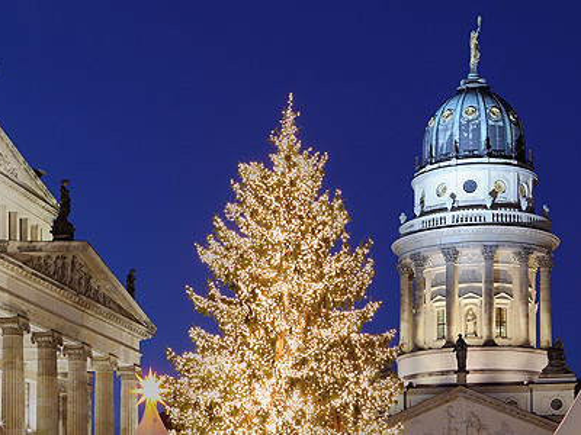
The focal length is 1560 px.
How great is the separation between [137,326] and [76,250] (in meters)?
10.2

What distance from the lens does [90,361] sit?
59044 mm

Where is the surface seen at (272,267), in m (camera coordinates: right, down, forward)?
(-0.38, 1.04, 32.38)

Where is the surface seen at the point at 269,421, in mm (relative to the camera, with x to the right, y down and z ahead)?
(-433, 4198, 32068)

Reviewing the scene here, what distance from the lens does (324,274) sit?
106 ft

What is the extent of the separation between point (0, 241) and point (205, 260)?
16.4 meters

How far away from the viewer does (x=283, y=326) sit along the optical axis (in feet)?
106

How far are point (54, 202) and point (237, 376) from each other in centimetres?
3220

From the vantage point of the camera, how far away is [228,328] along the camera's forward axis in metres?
32.8

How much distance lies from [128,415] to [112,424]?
449cm

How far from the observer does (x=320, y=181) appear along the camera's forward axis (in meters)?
33.1

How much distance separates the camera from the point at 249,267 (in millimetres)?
32490

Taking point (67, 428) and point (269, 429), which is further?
point (67, 428)

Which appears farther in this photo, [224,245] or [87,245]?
[87,245]

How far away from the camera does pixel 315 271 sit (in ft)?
106

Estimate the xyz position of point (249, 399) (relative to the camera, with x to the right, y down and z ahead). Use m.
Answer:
(-0.86, 3.79, 32.37)

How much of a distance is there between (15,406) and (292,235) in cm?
1890

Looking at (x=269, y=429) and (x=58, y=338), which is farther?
(x=58, y=338)

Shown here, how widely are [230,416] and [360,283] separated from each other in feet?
12.9

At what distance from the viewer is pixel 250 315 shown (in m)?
32.7

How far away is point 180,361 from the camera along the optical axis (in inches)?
1327
